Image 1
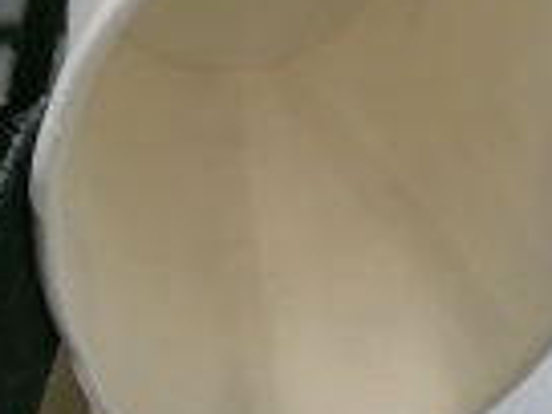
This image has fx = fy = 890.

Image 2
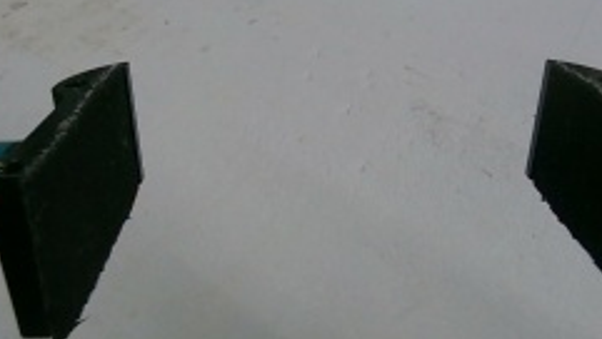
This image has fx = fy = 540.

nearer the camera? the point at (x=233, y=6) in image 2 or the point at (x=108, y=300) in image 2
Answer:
The point at (x=108, y=300) in image 2.
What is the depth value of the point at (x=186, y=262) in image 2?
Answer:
Roughly 18.8 cm.
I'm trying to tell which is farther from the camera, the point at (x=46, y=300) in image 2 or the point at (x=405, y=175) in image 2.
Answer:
The point at (x=405, y=175) in image 2.
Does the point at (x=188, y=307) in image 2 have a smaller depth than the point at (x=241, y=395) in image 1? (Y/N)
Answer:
N.
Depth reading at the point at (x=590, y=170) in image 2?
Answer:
Roughly 9.3 cm.
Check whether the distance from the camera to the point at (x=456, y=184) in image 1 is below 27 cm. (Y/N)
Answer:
Y.
